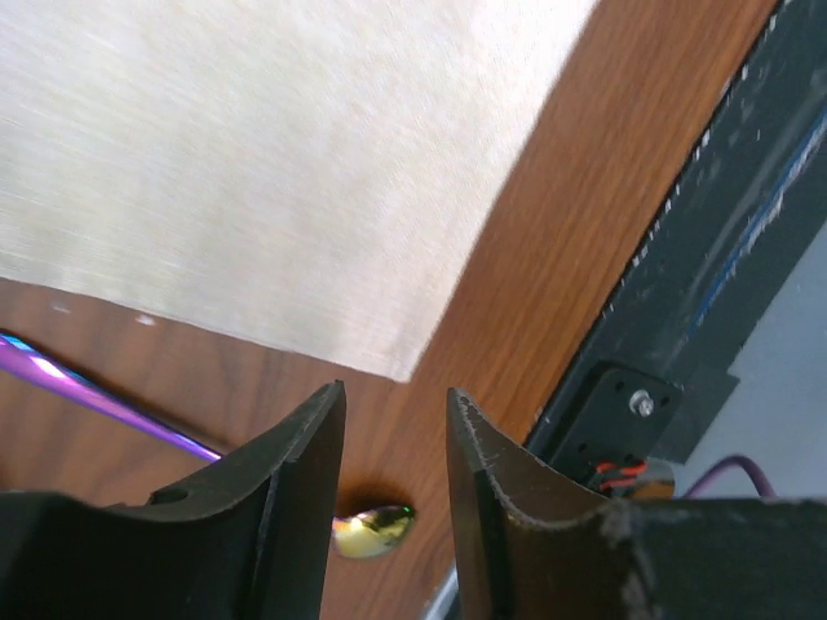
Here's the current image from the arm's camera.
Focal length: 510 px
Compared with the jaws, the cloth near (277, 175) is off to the left.
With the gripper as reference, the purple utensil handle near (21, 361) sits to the left.
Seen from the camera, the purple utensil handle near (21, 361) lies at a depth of 16.8 centimetres.
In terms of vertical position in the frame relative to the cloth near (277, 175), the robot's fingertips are further down.
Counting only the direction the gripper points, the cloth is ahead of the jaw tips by 7.2 centimetres.
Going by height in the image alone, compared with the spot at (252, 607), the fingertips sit higher.
